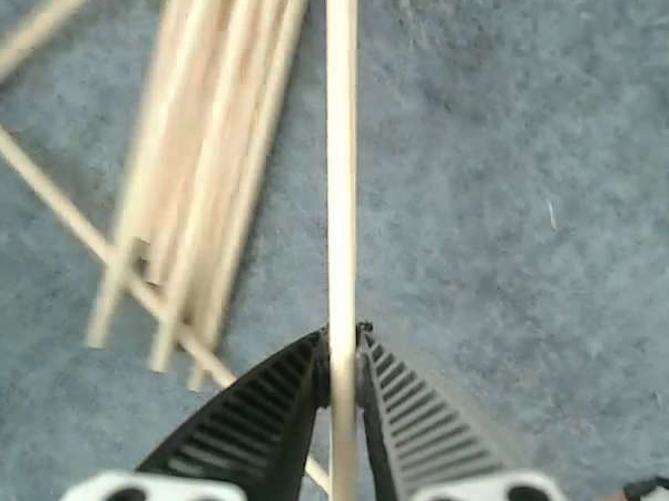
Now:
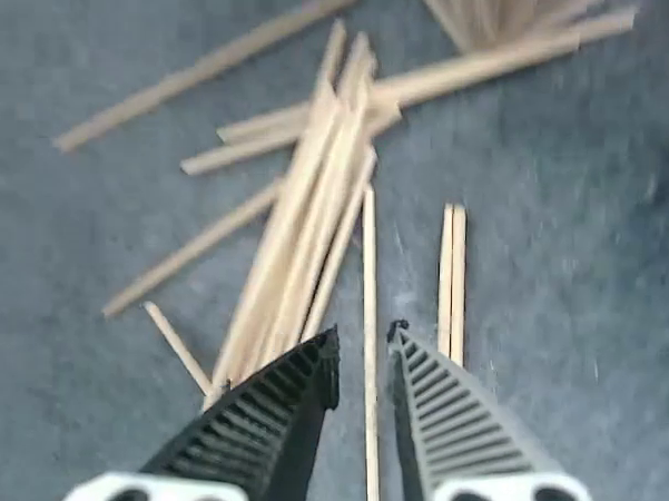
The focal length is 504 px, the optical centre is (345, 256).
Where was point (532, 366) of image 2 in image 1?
[641, 196]
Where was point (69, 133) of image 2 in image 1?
out of view
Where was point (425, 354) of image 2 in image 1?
on the gripper
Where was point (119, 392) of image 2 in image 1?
out of view
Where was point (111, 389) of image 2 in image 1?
out of view
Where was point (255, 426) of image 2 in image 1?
on the gripper
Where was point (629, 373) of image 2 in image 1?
out of view
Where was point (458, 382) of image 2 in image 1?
on the gripper
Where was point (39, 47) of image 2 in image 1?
out of view
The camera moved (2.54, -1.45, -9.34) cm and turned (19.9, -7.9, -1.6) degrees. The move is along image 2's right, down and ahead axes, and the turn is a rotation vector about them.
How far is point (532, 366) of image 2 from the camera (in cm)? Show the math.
In image 1: (641, 196)
Lens distortion: small
With the camera's turn undone = (641, 196) rotated by (-19.9, 7.9, 1.6) degrees = (752, 387)
Disparity in x = 752 − 532 = 220 px
Pixels from centre = 752 − 345 = 407 px
Depth = (focal length × move right − pixels from centre × move ahead) ÷ disparity = (504 × 2.54 − 407 × (-9.34)) ÷ 220 = (1280.16 − (-3801.38)) ÷ 220 = 5081.54 ÷ 220 = 23.1 cm
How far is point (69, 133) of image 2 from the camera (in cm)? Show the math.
In image 1: out of view, so can't triangulate
Depth ≈ 26.8 cm
